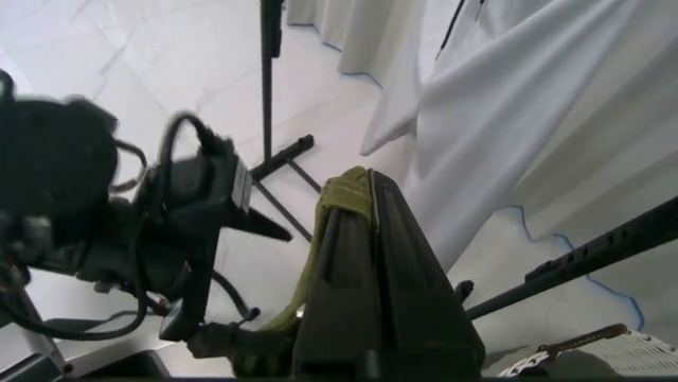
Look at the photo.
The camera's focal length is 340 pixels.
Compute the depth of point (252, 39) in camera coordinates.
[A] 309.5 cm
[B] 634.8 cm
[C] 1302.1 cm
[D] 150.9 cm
D
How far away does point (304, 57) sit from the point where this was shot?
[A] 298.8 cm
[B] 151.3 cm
B
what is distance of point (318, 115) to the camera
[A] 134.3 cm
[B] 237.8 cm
A
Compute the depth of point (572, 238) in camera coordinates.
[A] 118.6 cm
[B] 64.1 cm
A
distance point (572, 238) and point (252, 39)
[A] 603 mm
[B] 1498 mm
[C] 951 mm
B
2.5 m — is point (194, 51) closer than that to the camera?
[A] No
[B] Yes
B
